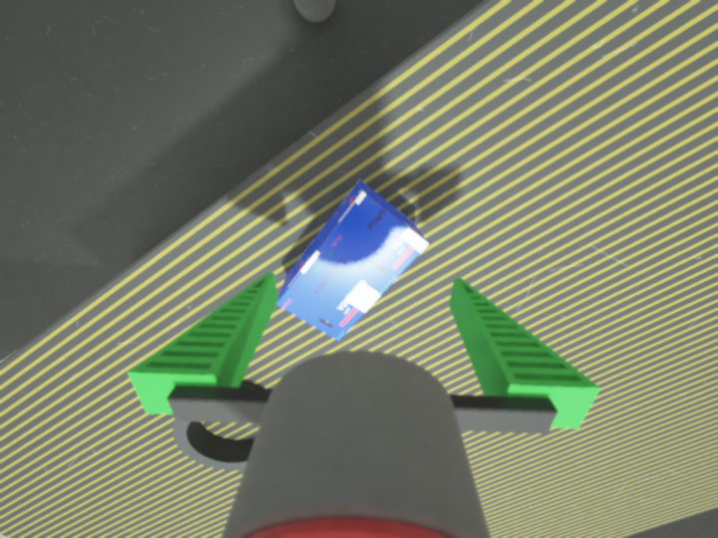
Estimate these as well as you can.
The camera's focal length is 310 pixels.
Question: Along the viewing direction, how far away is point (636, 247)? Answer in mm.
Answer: 247

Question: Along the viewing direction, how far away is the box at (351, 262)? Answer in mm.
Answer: 194

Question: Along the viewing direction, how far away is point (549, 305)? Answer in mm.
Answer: 268

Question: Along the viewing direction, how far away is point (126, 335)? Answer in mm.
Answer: 264

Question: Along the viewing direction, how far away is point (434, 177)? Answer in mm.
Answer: 217

